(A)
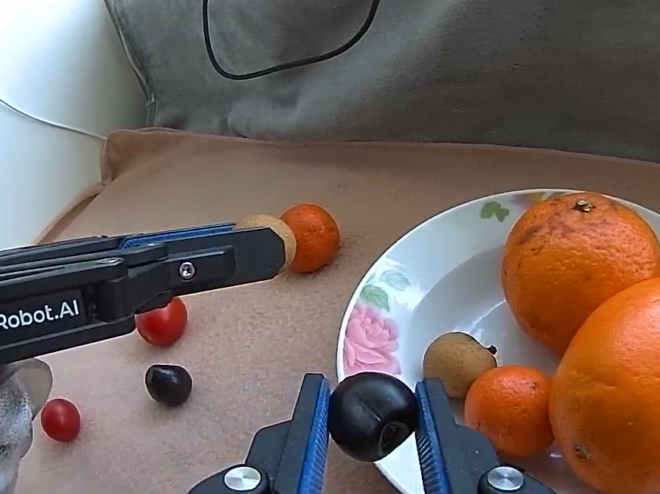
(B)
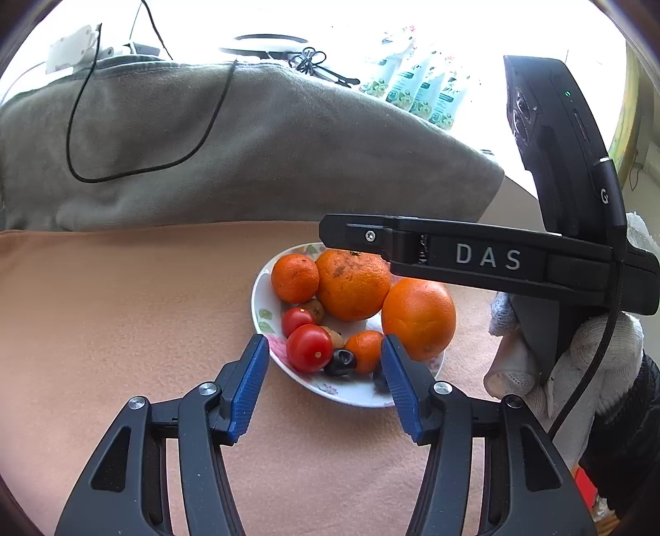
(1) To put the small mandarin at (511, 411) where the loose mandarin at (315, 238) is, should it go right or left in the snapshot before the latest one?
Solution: left
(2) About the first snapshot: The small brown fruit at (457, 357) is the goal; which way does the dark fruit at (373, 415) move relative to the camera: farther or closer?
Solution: farther
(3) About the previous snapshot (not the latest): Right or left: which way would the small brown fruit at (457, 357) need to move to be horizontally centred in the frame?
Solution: left
